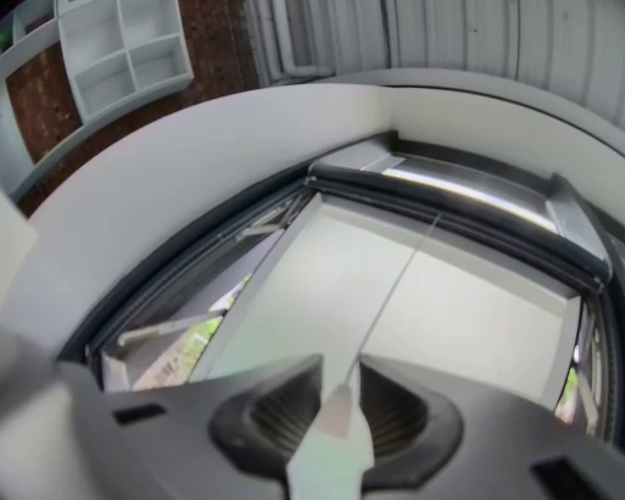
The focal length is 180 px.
Prompt: Nearer to camera: the spot at (x=247, y=256), or the spot at (x=190, y=120)? Answer in a sentence.
Response: Looking at the spot at (x=247, y=256) and the spot at (x=190, y=120), what sits nearer the lens is the spot at (x=190, y=120).

Prompt: Going by depth from the camera, is the spot at (x=331, y=353) the nearer one relative to the spot at (x=222, y=189)?
Response: yes

Prompt: Camera-to-spot at (x=324, y=322) range, in metres? Answer in a sentence.
Response: Seen from the camera, the spot at (x=324, y=322) lies at a depth of 0.424 m.

